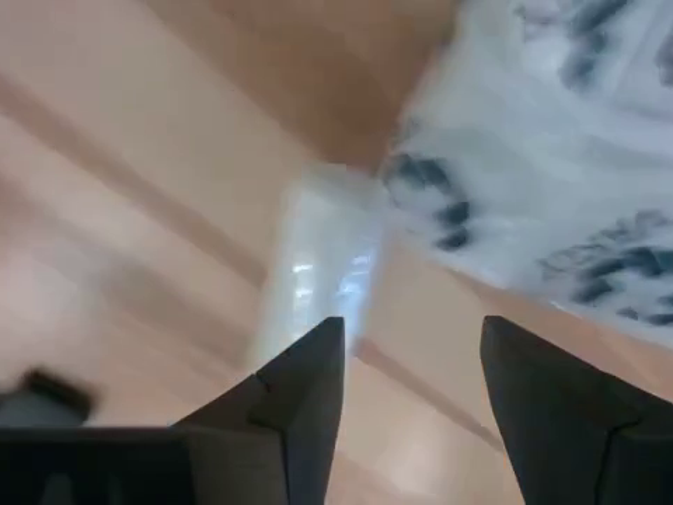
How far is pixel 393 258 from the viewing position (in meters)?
0.134

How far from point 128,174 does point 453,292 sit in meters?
0.099

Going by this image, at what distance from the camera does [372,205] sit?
122mm

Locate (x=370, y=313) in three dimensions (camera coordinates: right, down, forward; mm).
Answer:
(11, 20, 146)

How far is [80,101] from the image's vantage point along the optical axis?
114 millimetres

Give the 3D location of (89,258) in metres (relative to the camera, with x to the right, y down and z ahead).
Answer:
(-0.073, 0.002, 0.139)

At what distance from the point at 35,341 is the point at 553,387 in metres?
0.161

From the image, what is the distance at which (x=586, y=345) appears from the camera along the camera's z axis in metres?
0.150

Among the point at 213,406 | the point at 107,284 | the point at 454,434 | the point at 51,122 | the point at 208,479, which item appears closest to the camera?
the point at 208,479

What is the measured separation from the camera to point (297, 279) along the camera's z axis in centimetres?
13.8

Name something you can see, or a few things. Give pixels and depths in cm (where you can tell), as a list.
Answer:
- small pale tube (320, 274): 13.6 cm
- pouch (621, 167)

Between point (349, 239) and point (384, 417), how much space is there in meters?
0.082

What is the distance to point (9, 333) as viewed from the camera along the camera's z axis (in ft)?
0.512

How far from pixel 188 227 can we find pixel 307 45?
0.060 m

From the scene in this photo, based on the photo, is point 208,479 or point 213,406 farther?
point 213,406

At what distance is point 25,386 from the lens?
16.9 cm

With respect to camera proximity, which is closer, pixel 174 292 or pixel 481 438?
pixel 174 292

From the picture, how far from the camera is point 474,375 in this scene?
0.523ft
